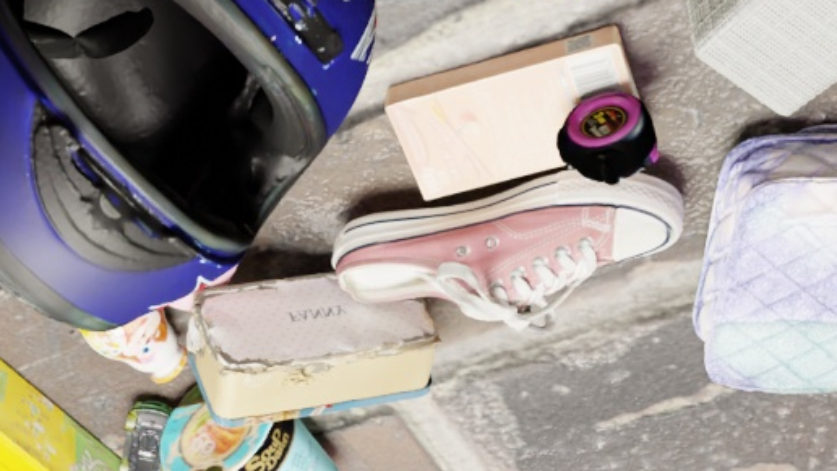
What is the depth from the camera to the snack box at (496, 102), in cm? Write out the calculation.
Edge pixels: (401, 147), (635, 82)
Real span across the view ≈ 16.1 cm
Apparent span = √((635 - 401)² + (147 - 82)²) = 243 px
Focal length ≈ 1490 px
Distance = focal length · real span / apparent span = 1490 · 16.1 / 243 = 98.7 cm
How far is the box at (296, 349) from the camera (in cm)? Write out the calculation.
Edge pixels: (189, 362), (437, 335)
Real span across the view ≈ 17.8 cm
Apparent span = √((437 - 189)² + (362 - 335)²) = 249 px
Distance = focal length · real span / apparent span = 1490 · 17.8 / 249 = 106.5 cm
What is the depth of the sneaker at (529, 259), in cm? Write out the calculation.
Edge pixels: (339, 286), (684, 209)
Real span across the view ≈ 24.0 cm
Apparent span = √((684 - 339)² + (286 - 209)²) = 353 px
Distance = focal length · real span / apparent span = 1490 · 24.0 / 353 = 101.3 cm
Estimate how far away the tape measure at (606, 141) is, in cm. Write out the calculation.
Edge pixels: (556, 138), (657, 139)
Real span across the view ≈ 6.4 cm
Apparent span = √((657 - 556)² + (139 - 138)²) = 101 px
Distance = focal length · real span / apparent span = 1490 · 6.4 / 101 = 94.4 cm
